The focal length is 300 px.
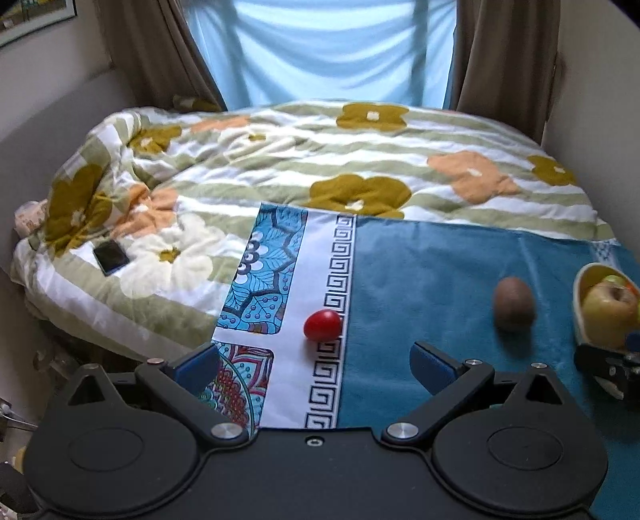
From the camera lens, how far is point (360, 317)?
28.5 centimetres

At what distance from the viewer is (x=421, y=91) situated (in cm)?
123.5

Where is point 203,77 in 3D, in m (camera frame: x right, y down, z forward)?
(-0.568, -1.023, 1.191)

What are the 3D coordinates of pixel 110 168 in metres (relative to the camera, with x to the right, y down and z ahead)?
(-0.621, -0.331, 0.705)

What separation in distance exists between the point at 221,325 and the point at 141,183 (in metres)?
0.761

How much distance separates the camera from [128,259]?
0.625 m

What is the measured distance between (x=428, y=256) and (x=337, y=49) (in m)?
1.323

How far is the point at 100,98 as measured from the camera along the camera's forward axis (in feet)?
2.954

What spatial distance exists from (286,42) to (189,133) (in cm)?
69.7

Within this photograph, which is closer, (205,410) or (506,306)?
(205,410)

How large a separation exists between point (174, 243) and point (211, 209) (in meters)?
0.137

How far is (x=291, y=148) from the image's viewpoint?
886 millimetres

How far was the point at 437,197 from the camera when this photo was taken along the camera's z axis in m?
0.687

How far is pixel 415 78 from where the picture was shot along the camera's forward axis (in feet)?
3.887

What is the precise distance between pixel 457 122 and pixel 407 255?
94.8 cm

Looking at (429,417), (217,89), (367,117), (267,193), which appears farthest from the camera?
(217,89)

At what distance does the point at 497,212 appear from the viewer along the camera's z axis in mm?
659

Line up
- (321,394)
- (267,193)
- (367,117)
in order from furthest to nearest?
(367,117)
(267,193)
(321,394)

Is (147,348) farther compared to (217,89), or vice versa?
(217,89)

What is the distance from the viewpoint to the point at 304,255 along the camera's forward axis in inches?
13.30

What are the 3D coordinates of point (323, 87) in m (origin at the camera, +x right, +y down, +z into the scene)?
(0.042, -0.949, 1.275)

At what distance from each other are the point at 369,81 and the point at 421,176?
0.854 metres

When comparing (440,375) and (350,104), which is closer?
(440,375)
